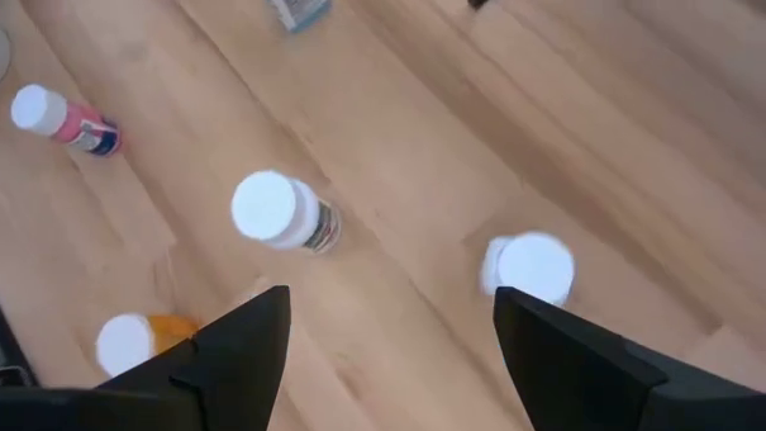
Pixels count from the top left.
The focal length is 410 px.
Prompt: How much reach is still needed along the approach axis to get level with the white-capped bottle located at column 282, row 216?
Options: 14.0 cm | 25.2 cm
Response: 14.0 cm

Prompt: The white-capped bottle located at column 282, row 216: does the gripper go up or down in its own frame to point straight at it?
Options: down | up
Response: down

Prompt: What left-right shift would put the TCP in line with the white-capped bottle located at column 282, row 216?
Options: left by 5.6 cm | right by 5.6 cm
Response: left by 5.6 cm

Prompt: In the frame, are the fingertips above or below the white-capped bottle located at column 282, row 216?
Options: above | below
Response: below

